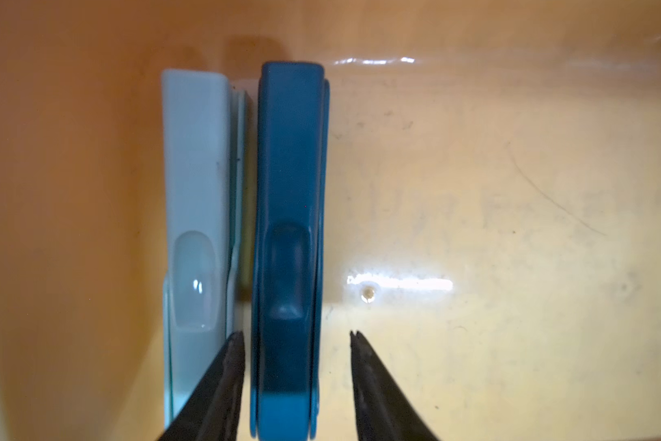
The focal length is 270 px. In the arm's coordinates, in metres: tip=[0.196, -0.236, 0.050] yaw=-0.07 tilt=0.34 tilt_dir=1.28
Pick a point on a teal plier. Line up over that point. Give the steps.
Teal plier: at (289, 208)
Going straight down, the gripper lands at: (293, 347)
Gap right in the picture ≈ -0.001 m
Gap up in the picture ≈ 0.046 m
Picture right, in the arm's axes = (cos(yaw), sin(yaw)) = (cos(-0.07), sin(-0.07)) = (0.998, -0.070)
Picture up, in the arm's axes = (-sin(yaw), cos(yaw)) = (0.070, 0.998)
Move = gap right × picture right + gap up × picture up = -0.001 × (0.998, -0.070) + 0.046 × (0.070, 0.998) = (0.002, 0.046) m
Goal = tip + move = (0.196, -0.236) + (0.002, 0.046) = (0.198, -0.190) m
Distance to move = √(0.002² + 0.046²) = 0.046 m
Lined up to begin with (within 0.02 m)? 0.046 ≥ 0.02, so no
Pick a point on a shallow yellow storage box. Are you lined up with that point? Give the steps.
Shallow yellow storage box: at (494, 167)
Going straight down, the gripper lands at: (293, 347)
Gap right in the picture ≈ 0.092 m
Gap up in the picture ≈ 0.058 m
Picture right, in the arm's axes = (cos(yaw), sin(yaw)) = (cos(-0.07), sin(-0.07)) = (0.998, -0.070)
Picture up, in the arm's axes = (-sin(yaw), cos(yaw)) = (0.070, 0.998)
Move = gap right × picture right + gap up × picture up = 0.092 × (0.998, -0.070) + 0.058 × (0.070, 0.998) = (0.096, 0.051) m
Goal = tip + move = (0.196, -0.236) + (0.096, 0.051) = (0.292, -0.185) m
Distance to move = √(0.096² + 0.051²) = 0.109 m
Lined up (within 0.02 m)? 0.109 ≥ 0.02, so no
